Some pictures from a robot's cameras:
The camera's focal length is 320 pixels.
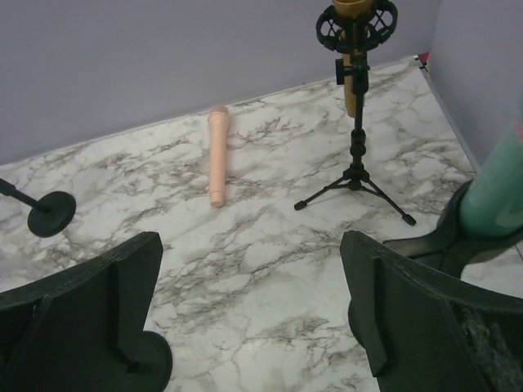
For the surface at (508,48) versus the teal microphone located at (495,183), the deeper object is the surface at (508,48).
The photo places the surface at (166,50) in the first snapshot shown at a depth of 62.8 cm.
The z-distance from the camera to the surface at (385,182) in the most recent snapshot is 57.1 cm.
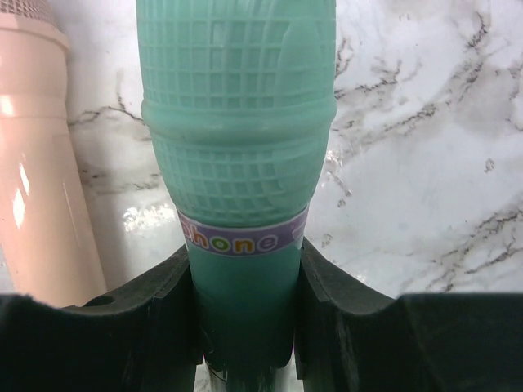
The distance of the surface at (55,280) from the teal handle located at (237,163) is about 10.7 cm.
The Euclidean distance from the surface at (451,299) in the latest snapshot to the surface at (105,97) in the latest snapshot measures 16.6 cm.
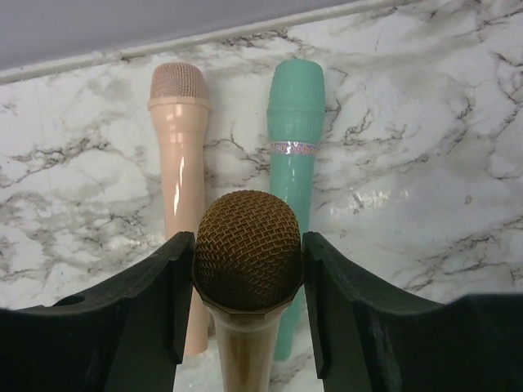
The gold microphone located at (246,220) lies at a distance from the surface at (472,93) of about 23.2 cm.
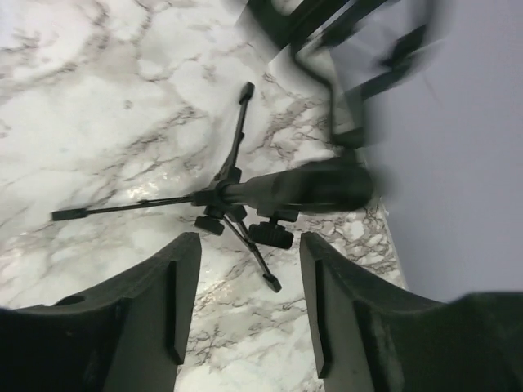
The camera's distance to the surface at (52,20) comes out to 24.1 cm.
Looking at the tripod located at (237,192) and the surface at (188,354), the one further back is the surface at (188,354).
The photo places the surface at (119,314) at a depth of 7.0 cm.
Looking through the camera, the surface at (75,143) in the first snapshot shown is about 81.1 cm away.
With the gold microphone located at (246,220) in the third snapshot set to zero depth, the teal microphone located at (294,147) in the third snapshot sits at 9.9 cm.
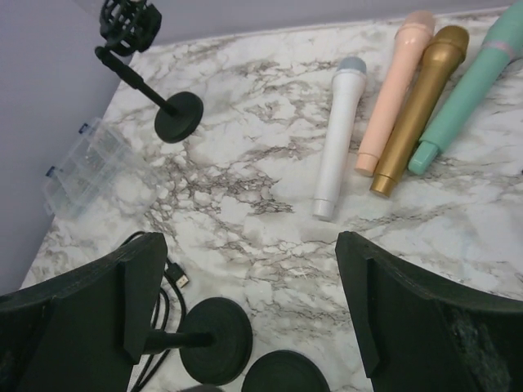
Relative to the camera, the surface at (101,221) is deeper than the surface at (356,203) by 21.0 cm.
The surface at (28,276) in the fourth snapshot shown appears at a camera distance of 23.1 cm.
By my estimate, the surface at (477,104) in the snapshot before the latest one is 28.6 cm from the camera.
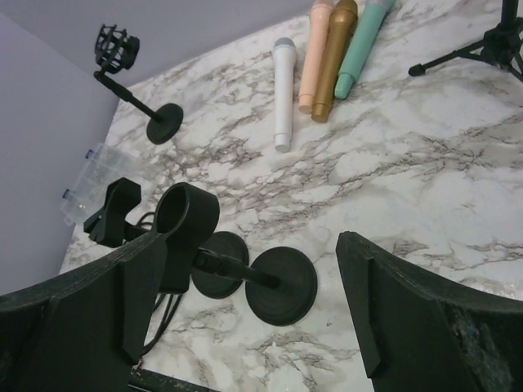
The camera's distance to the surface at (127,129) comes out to 87.1 cm.
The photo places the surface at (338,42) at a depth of 54.1 cm.
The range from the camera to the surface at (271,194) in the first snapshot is 61.1 cm.
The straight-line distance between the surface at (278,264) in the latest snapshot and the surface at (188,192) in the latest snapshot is 23.1 cm.
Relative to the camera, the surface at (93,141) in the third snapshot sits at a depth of 29.6 cm.
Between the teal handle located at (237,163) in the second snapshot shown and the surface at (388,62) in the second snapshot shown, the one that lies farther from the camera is the surface at (388,62) in the second snapshot shown.
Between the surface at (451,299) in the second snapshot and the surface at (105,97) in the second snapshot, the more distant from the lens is the surface at (105,97) in the second snapshot.
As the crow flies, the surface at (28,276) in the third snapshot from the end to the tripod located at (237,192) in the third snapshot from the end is 16.7 cm.
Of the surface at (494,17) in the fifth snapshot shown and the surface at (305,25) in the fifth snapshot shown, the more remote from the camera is the surface at (305,25) in the fifth snapshot shown.
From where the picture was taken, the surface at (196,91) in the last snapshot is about 76.3 cm away.
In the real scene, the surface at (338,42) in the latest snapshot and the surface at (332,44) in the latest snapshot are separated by 1.1 cm, point to point.
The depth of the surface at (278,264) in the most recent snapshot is 46.1 cm.
